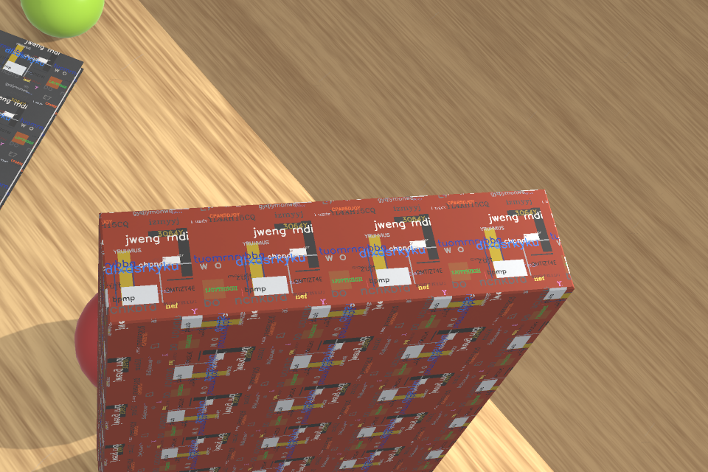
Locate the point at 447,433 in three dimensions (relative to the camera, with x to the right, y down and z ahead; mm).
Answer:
(52, 110, 642)

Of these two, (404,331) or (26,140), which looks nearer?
(404,331)

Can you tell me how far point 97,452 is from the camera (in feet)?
2.261

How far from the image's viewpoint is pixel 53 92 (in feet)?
2.696

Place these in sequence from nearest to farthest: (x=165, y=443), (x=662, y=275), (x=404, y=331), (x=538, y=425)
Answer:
1. (x=404, y=331)
2. (x=165, y=443)
3. (x=538, y=425)
4. (x=662, y=275)

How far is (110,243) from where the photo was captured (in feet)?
1.518

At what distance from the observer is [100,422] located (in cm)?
60.4

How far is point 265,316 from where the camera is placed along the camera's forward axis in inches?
18.30

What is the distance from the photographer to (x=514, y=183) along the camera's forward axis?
2047mm

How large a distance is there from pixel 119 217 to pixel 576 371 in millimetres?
1501

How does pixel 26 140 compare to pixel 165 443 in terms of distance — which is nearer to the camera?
pixel 165 443

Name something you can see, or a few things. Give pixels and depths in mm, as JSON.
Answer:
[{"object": "box", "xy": [316, 329], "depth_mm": 485}]

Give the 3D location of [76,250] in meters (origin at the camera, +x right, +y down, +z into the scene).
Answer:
(-0.187, 0.010, 0.773)

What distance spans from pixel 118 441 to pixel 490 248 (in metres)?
0.207

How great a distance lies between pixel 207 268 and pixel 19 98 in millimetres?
406

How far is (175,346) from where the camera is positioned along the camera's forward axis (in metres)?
0.474

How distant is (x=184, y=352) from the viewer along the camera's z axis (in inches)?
18.93

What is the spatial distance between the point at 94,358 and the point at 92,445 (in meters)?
0.064
